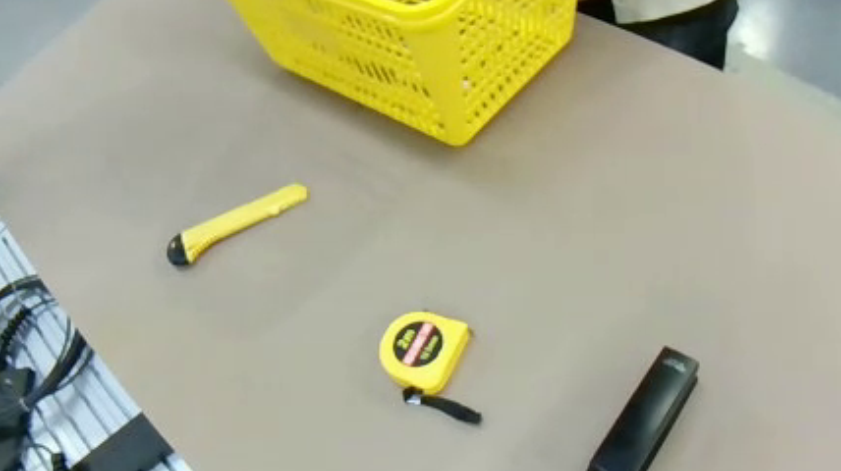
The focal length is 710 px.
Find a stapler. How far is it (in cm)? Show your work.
Pixel: (639, 428)
Opposite edges: (617, 419), (660, 443)
Apparent span = √((660 − 617)² + (443 − 419)²) = 49 px
True span ≈ 3.2 cm
Depth = focal length × true span / apparent span = 710 × 3.2 / 49 = 46.4 cm
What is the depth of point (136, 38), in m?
0.888
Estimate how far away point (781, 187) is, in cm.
56.1
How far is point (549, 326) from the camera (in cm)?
54.0
